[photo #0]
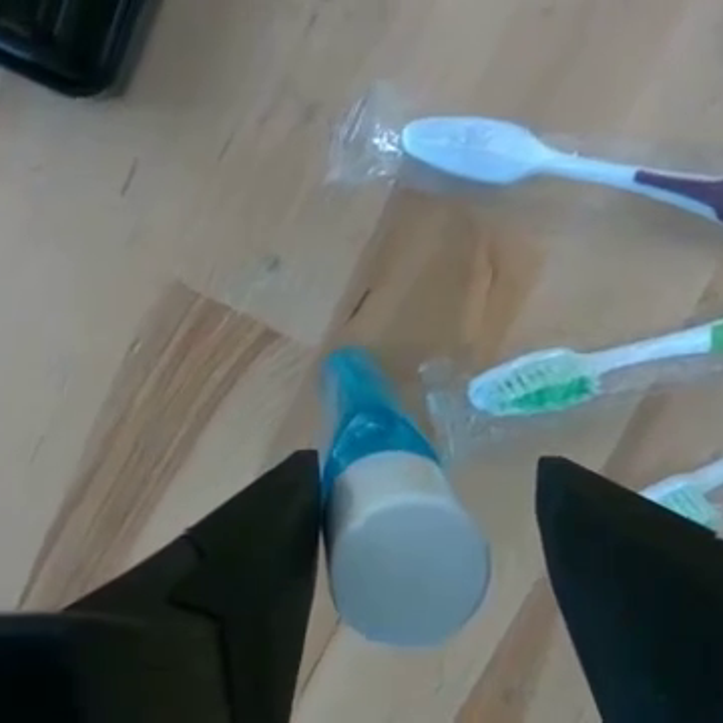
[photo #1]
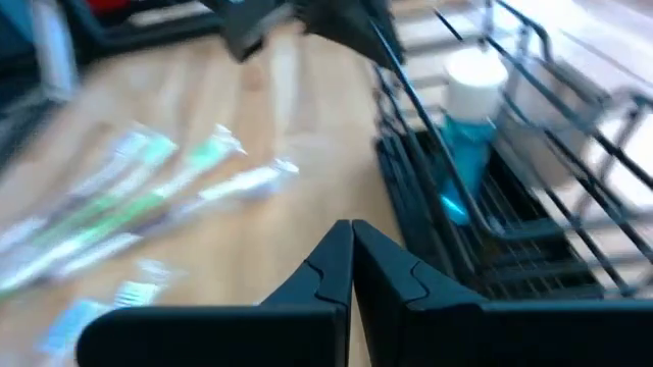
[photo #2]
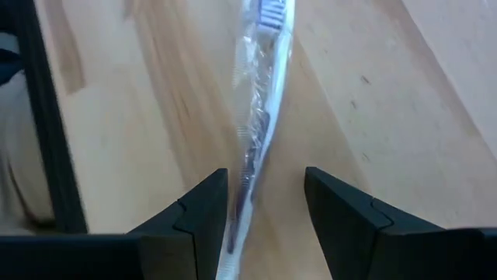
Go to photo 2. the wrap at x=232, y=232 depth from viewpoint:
11cm
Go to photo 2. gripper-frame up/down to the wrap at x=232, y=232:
2cm down
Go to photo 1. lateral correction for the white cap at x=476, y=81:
right
